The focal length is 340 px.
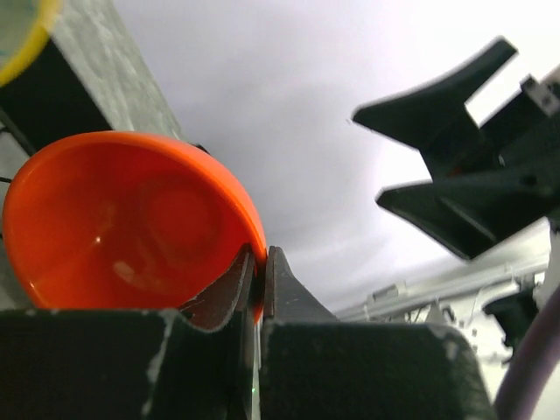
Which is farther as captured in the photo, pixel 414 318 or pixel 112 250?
pixel 414 318

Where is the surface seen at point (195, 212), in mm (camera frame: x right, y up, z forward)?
(-42, 0, 174)

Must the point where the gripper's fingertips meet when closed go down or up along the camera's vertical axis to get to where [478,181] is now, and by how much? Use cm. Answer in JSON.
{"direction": "up", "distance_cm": 3.5}

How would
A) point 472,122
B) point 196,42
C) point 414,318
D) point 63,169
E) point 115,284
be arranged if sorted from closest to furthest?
point 63,169 → point 115,284 → point 472,122 → point 196,42 → point 414,318

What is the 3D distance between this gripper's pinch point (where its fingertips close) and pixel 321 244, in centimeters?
60.7

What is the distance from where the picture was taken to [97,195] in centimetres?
15.7

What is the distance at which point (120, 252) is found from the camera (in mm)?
174

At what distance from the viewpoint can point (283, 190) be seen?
653 millimetres

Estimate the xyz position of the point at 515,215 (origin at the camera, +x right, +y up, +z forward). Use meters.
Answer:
(0.144, -0.002, 0.206)

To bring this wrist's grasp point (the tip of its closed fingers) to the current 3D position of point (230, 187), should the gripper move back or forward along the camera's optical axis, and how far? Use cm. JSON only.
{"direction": "back", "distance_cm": 2.5}

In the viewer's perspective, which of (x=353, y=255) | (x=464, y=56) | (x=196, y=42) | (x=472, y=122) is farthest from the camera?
(x=353, y=255)

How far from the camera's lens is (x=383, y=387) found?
3.0cm

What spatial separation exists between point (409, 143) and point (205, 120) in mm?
365

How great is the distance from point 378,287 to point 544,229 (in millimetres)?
390

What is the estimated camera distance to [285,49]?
0.509m

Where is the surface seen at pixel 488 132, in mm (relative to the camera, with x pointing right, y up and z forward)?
(159, 61, 258)

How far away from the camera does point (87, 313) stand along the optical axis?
0.034 m

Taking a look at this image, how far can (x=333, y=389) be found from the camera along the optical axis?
0.097 feet

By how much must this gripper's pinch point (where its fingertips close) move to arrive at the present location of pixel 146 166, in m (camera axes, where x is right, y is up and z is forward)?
(-0.055, 0.039, 0.007)

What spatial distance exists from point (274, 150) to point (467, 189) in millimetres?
432

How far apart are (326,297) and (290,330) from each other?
856 millimetres

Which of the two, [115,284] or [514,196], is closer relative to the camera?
[115,284]

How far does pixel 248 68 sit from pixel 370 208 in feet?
1.198

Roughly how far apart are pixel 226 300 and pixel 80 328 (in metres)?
0.053

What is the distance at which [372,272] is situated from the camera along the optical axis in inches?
32.28

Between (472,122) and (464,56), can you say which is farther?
(464,56)

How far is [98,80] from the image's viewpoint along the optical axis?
0.328m
